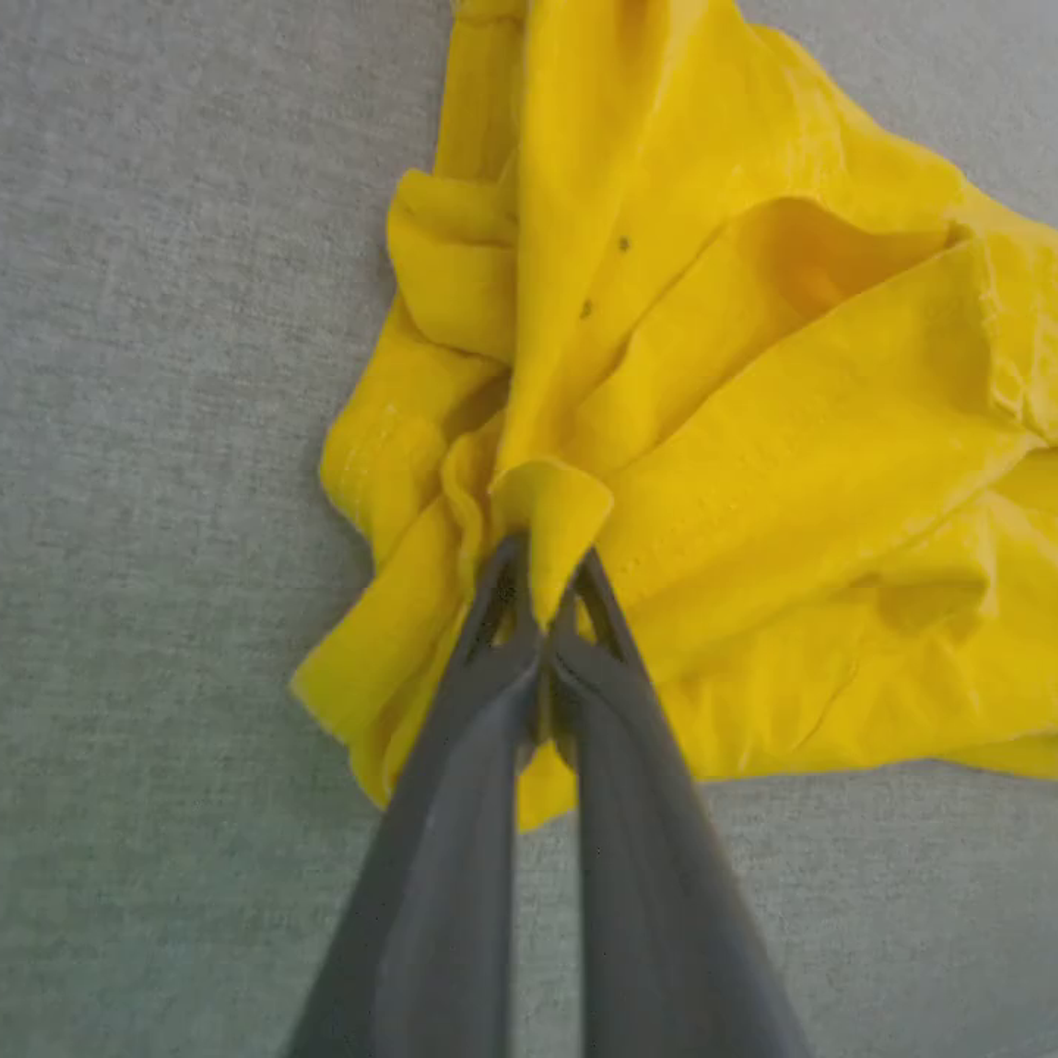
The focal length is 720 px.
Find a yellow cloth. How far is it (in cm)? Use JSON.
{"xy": [751, 365], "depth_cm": 14.7}
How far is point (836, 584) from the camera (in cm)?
14.3
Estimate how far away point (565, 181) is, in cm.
13.6
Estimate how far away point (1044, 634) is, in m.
0.197
